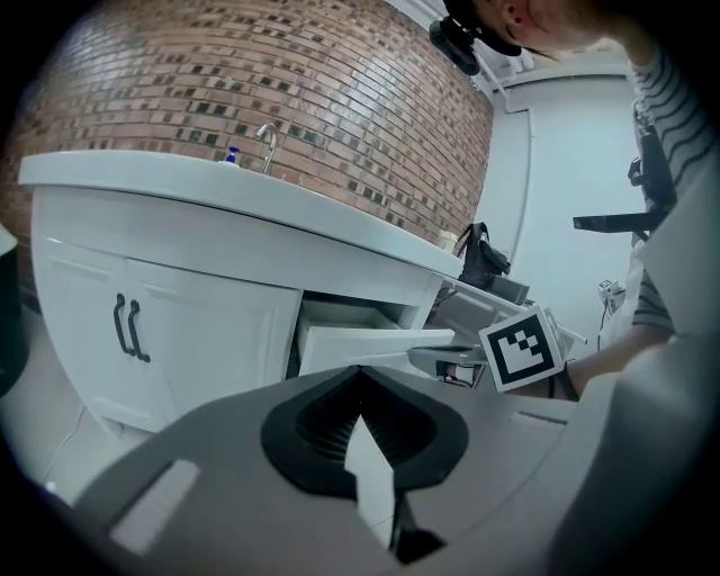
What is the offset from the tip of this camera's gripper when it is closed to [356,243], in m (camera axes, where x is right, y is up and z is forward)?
(-0.011, 0.113, 0.133)

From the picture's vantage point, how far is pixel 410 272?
1.138 ft

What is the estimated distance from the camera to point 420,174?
0.810 m

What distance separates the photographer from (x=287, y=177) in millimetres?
563

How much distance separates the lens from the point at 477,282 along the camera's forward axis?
722 millimetres

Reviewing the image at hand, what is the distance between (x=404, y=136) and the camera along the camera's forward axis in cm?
69.1

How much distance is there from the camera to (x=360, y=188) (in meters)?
0.705

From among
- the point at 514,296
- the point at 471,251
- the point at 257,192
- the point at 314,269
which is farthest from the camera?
the point at 471,251

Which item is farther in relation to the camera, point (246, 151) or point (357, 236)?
point (246, 151)

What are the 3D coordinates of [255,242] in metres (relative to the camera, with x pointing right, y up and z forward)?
(-0.140, 0.057, 0.208)

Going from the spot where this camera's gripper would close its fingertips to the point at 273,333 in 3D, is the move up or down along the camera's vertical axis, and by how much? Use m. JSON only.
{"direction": "down", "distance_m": 0.031}

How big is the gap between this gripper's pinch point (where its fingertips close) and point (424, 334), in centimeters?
18.9

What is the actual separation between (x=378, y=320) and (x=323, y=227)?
335mm

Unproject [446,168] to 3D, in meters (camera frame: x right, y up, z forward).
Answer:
(0.544, 0.724, 0.868)

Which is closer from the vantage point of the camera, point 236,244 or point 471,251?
point 236,244

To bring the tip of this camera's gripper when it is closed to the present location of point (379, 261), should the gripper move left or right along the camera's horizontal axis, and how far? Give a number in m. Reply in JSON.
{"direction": "right", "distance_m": 0.030}

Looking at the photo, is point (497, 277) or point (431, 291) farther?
point (497, 277)

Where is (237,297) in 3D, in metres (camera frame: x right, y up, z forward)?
(-0.181, -0.020, 0.224)

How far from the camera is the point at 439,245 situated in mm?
721

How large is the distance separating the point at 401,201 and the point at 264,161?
646 mm

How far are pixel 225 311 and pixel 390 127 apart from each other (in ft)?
3.213

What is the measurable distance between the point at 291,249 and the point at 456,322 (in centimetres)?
128.7

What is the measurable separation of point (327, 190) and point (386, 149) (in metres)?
0.368

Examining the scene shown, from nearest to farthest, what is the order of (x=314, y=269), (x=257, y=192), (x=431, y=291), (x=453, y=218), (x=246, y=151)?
(x=257, y=192)
(x=314, y=269)
(x=431, y=291)
(x=246, y=151)
(x=453, y=218)

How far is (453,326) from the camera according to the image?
1.166m

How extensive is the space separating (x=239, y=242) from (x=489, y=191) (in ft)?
5.292

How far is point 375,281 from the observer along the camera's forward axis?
0.317 meters
